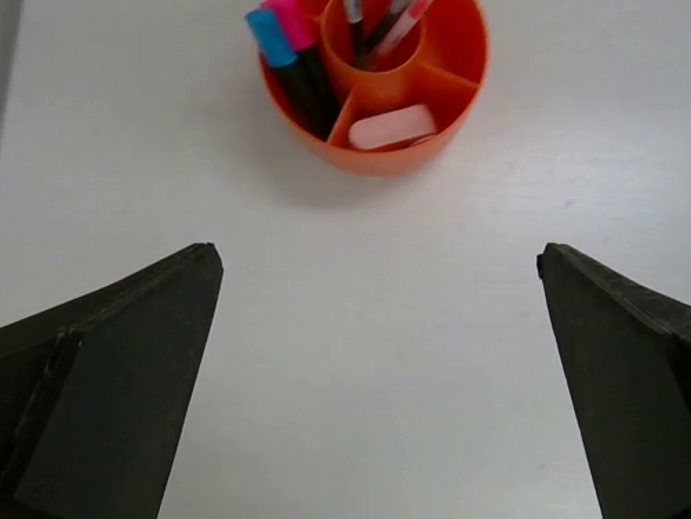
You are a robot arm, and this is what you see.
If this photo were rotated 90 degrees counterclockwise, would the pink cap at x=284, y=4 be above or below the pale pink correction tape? Below
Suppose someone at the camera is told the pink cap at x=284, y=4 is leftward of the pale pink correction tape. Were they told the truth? Yes
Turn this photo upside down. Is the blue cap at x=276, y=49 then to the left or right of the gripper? Right
